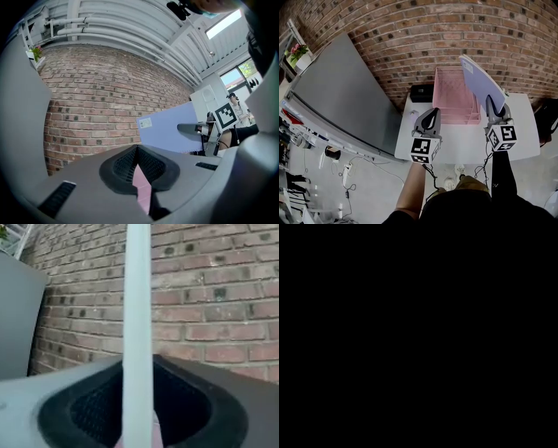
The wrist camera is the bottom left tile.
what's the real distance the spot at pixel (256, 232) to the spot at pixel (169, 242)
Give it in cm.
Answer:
I get 32.3cm.
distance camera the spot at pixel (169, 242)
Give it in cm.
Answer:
I'd say 53.7cm.
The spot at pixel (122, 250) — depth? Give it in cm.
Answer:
63.0cm.
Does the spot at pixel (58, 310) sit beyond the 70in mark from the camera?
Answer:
no
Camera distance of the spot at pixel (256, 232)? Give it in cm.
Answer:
Looks like 39.6cm.
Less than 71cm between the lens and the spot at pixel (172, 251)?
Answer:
yes
